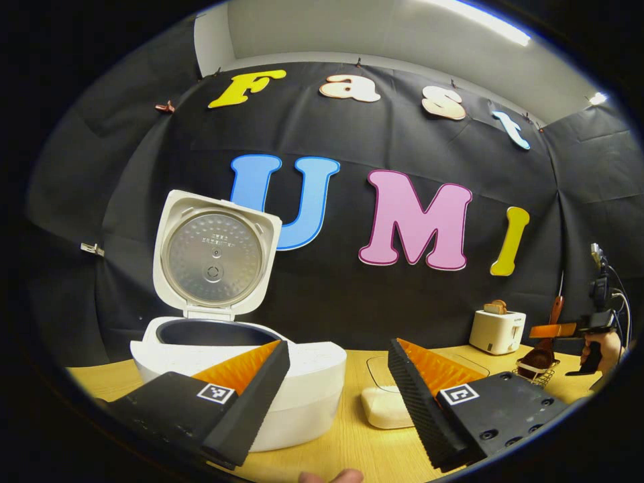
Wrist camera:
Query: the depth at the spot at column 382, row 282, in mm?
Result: About 599 mm.
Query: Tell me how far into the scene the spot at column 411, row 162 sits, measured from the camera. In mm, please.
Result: About 598 mm.
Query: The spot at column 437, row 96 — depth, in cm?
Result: About 62 cm.
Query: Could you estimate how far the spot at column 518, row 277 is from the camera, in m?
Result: About 0.55 m.
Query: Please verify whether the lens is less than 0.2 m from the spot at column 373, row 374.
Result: No.
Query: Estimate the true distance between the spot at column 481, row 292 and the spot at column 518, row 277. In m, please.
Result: About 0.20 m.
